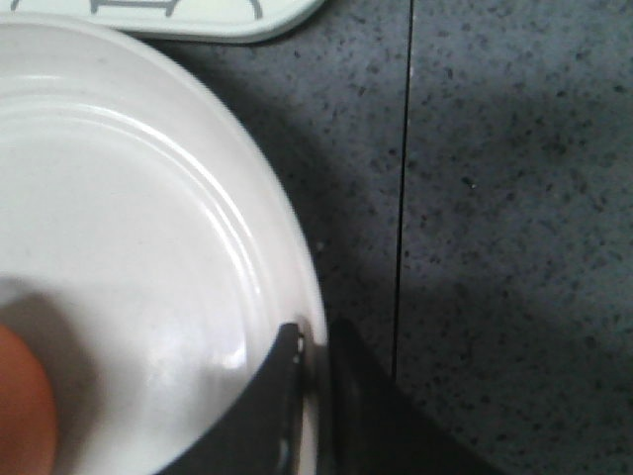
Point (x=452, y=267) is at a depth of 140 millimetres.
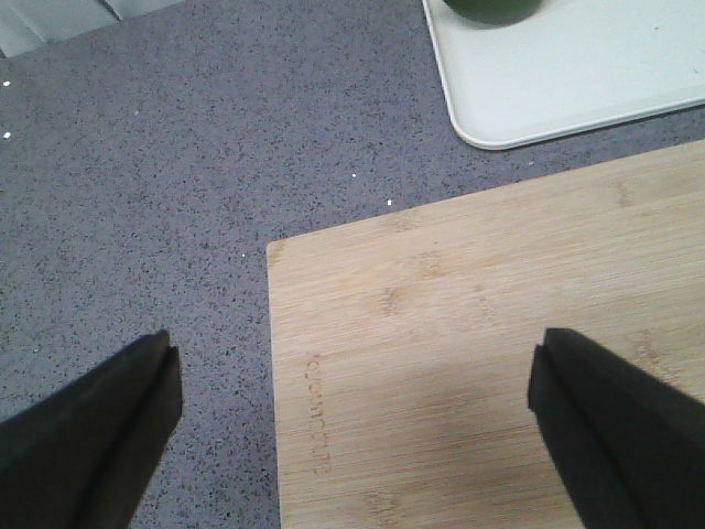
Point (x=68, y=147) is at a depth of 498 millimetres.
